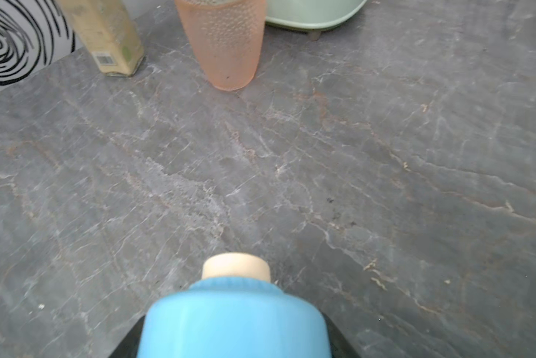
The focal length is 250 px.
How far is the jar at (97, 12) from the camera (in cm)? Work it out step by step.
True span ~ 5.2 cm
Endpoints: (71, 25), (123, 1)
Span in pixels = sqrt((123 - 71)**2 + (25 - 1)**2) = 57 px
Distance = focal length * true span / span in pixels = 250 * 5.2 / 57 = 22.8 cm
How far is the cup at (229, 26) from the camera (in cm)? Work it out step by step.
True span ~ 6.6 cm
Endpoints: (183, 26), (264, 26)
Span in pixels = 264 - 183 = 81 px
Distance = focal length * true span / span in pixels = 250 * 6.6 / 81 = 20.4 cm
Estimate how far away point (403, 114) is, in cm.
20.6
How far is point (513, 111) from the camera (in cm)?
19.4
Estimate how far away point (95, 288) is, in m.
0.17
